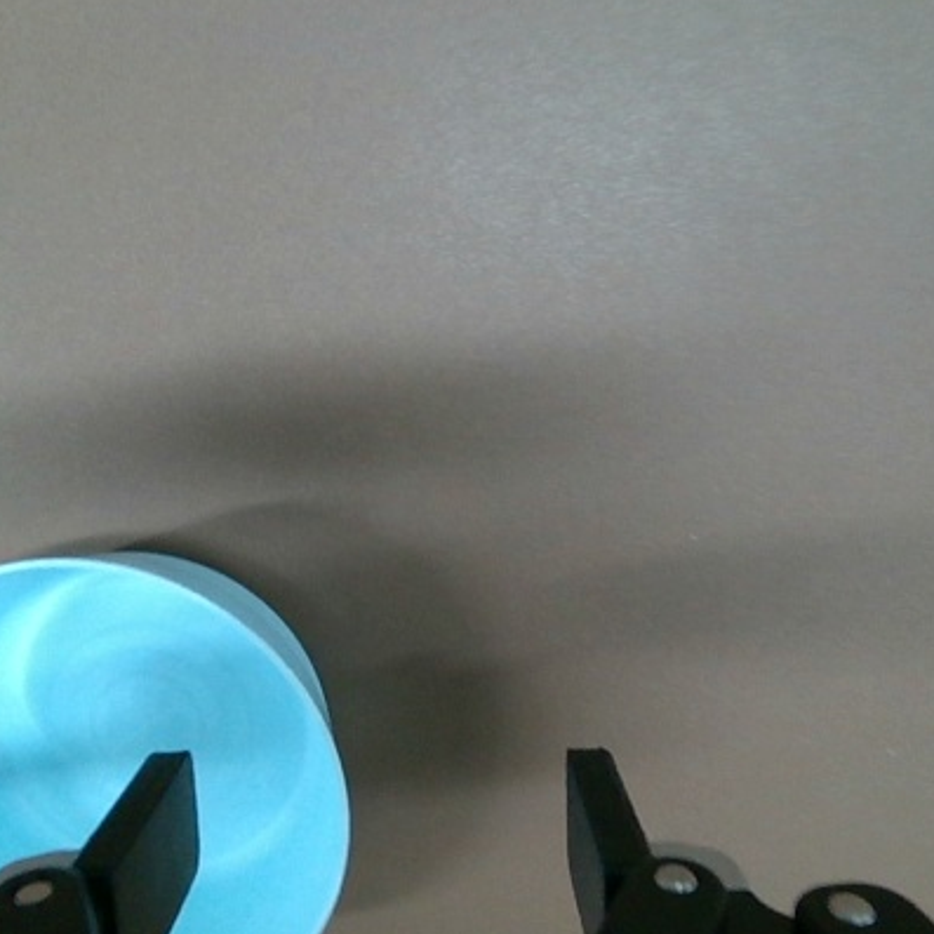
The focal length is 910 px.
claw tip to the blue bowl seen at (83,791) distance = 12 centimetres.
